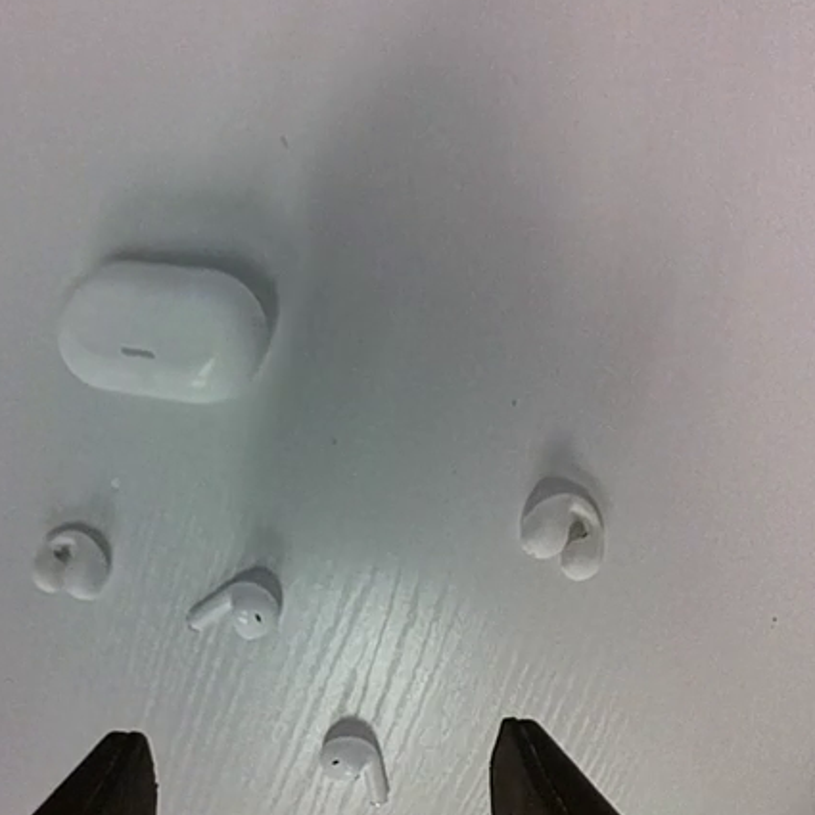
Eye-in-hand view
Suppose the white earbud near (560, 526) gets nudged to the left in the picture; would it end up more centred?
yes
Which side of the white earbud near (560, 526), right or left in the image, would need padding to protect it from a sideways knock against the white C-shaped bud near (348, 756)?
left
If someone viewed this photo upside down, would the white earbud near (560, 526) look lower than the white C-shaped bud to them?
yes
Rotating the picture 90 degrees counterclockwise, which would sit farther left, the white earbud near (560, 526) or the white C-shaped bud?
the white earbud
